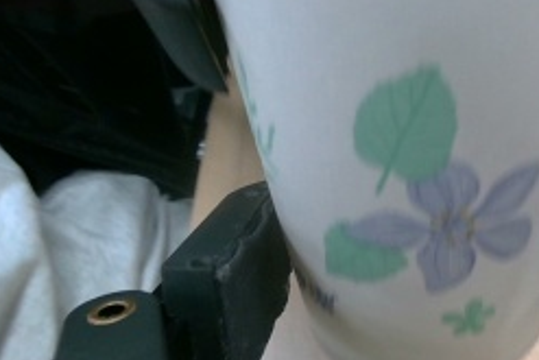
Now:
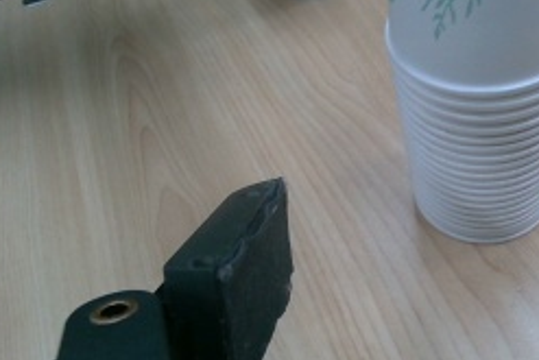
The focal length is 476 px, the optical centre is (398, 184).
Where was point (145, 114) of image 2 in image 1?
hidden
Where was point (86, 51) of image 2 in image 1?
hidden
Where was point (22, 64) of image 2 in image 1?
hidden
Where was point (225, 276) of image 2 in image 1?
on the gripper
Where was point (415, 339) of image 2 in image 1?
out of view
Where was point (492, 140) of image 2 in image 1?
out of view
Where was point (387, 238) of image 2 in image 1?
out of view
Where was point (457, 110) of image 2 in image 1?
out of view
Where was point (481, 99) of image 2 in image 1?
out of view
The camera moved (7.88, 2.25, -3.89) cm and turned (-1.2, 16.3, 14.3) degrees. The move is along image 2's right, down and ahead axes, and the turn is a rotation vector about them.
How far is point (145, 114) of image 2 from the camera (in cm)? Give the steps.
In image 1: hidden, so can't triangulate
Estimated depth ≈ 31.6 cm
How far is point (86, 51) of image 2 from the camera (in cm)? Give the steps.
In image 1: hidden, so can't triangulate
Estimated depth ≈ 36.8 cm
